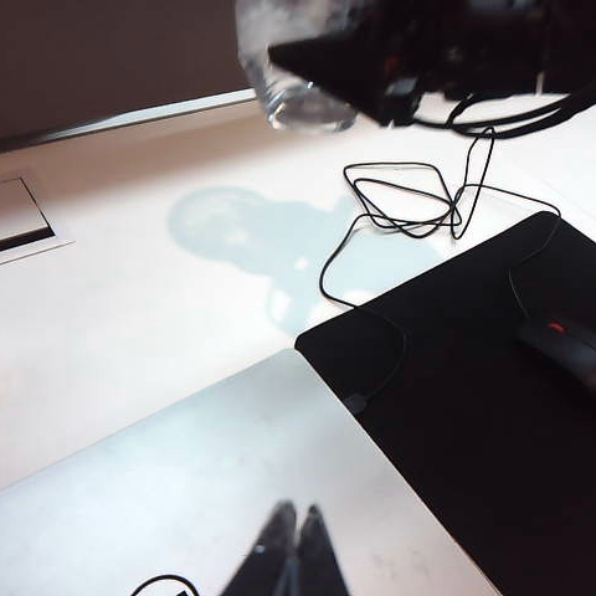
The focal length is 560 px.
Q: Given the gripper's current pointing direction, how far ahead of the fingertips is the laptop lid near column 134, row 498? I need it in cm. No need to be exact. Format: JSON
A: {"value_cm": 18}
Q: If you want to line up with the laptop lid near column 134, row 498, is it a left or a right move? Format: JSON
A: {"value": "left"}
